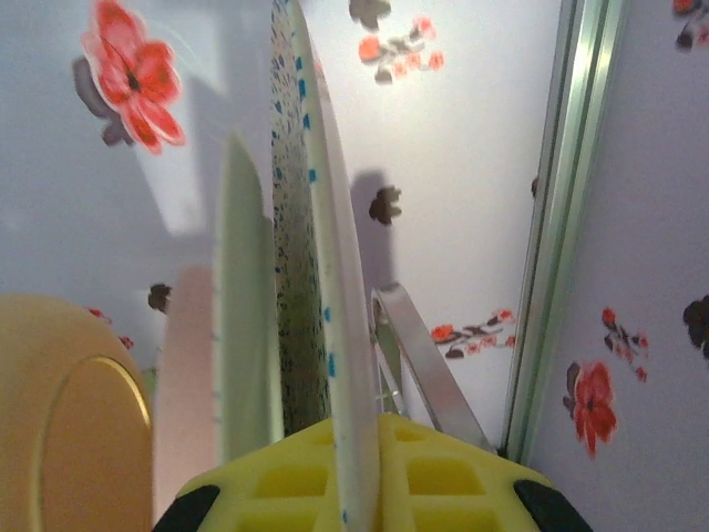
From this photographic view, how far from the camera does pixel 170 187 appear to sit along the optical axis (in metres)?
0.41

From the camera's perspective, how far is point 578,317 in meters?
0.44

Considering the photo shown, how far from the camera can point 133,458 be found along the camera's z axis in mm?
247

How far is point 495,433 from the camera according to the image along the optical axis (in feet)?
2.10

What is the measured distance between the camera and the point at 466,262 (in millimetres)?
471

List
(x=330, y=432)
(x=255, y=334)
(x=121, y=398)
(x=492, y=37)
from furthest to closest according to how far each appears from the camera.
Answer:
(x=492, y=37), (x=121, y=398), (x=255, y=334), (x=330, y=432)

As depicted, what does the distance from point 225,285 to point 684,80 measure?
0.31 meters

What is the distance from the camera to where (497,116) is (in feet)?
1.26

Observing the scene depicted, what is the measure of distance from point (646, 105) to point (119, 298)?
0.52 meters

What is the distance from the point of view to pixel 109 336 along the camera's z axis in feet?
0.82

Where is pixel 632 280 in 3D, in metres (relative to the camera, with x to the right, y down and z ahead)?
(0.222, 0.011, 0.347)

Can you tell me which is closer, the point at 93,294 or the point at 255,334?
the point at 255,334

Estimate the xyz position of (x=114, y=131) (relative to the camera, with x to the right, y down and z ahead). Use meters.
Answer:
(-0.215, -0.120, 0.378)

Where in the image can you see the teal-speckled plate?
(322, 278)

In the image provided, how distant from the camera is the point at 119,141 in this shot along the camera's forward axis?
1.255 ft

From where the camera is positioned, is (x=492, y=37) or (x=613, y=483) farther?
(x=613, y=483)

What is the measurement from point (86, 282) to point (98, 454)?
1.024 feet

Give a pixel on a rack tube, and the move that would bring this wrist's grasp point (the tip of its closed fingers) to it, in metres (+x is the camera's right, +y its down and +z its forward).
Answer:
(427, 367), offset (0.038, 0.021, 0.156)

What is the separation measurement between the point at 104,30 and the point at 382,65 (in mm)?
221
